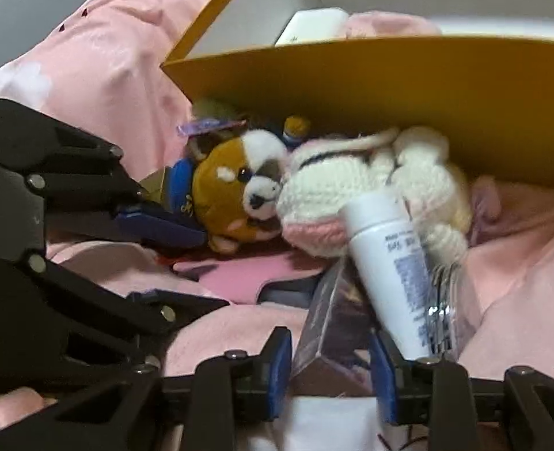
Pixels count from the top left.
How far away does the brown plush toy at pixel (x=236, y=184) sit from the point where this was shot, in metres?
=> It's about 0.241 m away.
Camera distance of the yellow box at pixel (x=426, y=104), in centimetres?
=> Close to 22.0 cm.
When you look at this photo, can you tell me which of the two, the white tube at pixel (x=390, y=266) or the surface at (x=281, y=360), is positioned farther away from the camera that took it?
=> I think the white tube at pixel (x=390, y=266).
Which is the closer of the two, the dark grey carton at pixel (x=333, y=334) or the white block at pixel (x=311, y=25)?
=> The dark grey carton, it seems.
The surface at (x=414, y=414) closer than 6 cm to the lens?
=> no
